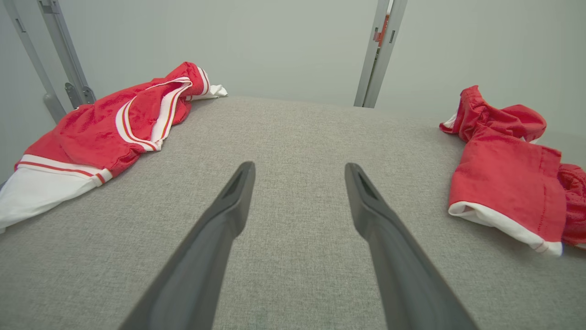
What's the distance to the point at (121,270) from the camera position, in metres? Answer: 0.173
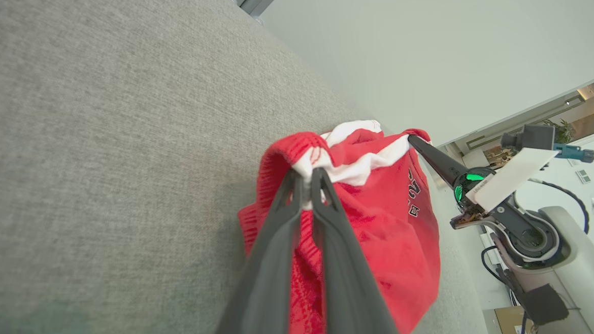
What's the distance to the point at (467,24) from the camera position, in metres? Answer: 0.580
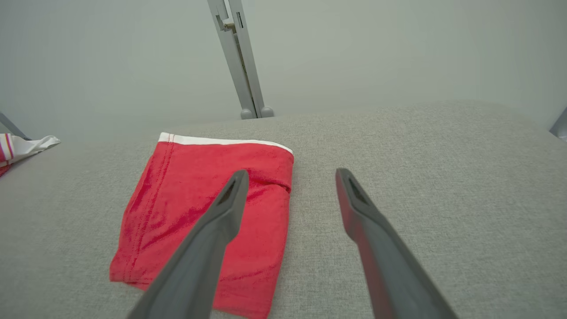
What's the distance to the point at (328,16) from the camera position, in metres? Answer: 0.523
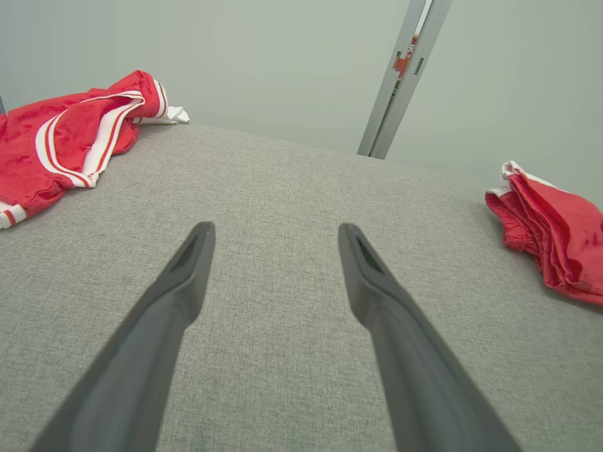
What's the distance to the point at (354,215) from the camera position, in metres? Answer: 0.325
